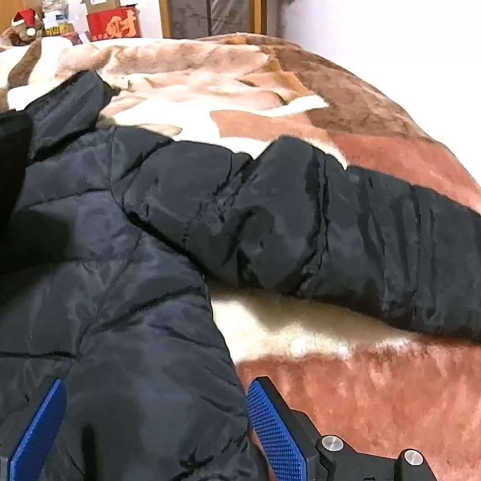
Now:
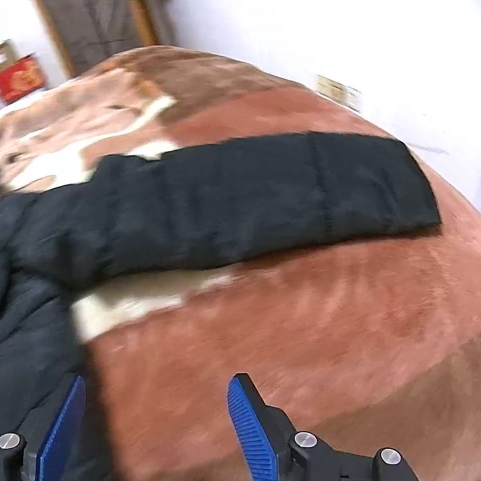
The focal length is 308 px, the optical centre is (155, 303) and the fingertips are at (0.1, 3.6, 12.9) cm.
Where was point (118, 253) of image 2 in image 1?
[324, 273]
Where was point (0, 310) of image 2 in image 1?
[110, 268]
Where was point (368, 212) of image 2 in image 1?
out of view
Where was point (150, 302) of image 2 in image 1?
[317, 341]
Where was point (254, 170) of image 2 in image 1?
[450, 237]
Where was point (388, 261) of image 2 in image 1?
out of view
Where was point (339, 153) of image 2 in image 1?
out of view
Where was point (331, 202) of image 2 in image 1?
out of view
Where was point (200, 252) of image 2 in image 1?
[398, 307]
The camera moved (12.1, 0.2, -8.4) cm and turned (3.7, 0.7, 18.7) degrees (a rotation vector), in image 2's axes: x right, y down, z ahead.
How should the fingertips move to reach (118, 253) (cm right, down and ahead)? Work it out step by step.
Same point in image 1: (324, 273)
Lens distortion: large, but it has little effect on this depth
Corrected for the turn = (324, 273) rotated by (-3.7, -0.7, -18.7) degrees = (303, 242)
Shift in x = 303 − 118 = 185 px
Pixels from centre = 303 − 155 = 148 px
Depth = (focal length × move right − pixels from centre × move ahead) ÷ shift = (308 × 12.1 − 148 × (-8.4)) ÷ 185 = (3726.8 − (-1243.2)) ÷ 185 = 4970 ÷ 185 = 26.9 cm
Right of the camera = (x − centre x) × depth ÷ focal length = (118 − 155) × 26.9 ÷ 308 = -3.2 cm
Down from the camera = (y − centre y) × depth ÷ focal length = (253 − 303) × 26.9 ÷ 308 = -4.4 cm
Offset = (right, down, depth) − fingertips = (-3.2, -4.4, 26.9) − (0.1, 3.6, 12.9) = (-3.3, -8.0, 14.0) cm
Is that point where the fingertips would close? no
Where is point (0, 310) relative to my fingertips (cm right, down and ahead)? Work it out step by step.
Same point in image 1: (110, 268)
Lens distortion: too large to triangulate
Estimated depth ≈ 29.5 cm
Right of the camera ≈ -16.3 cm
Down from the camera ≈ 0.7 cm
Offset = (right, down, depth) − fingertips = (-16.3, 0.7, 29.5) − (0.1, 3.6, 12.9) = (-16.4, -2.9, 16.6) cm
Is that point where the fingertips would close? no
